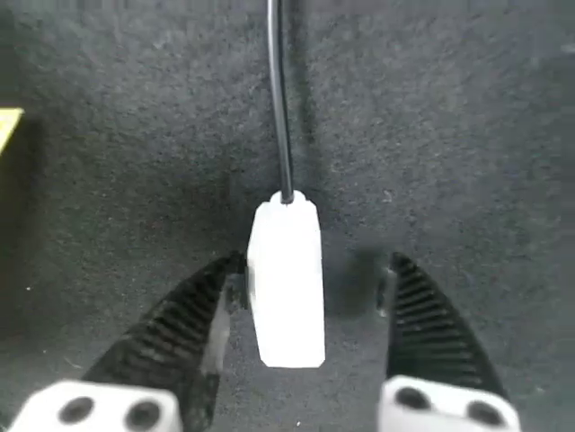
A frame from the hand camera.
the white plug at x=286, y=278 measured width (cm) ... 2
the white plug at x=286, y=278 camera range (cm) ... 12
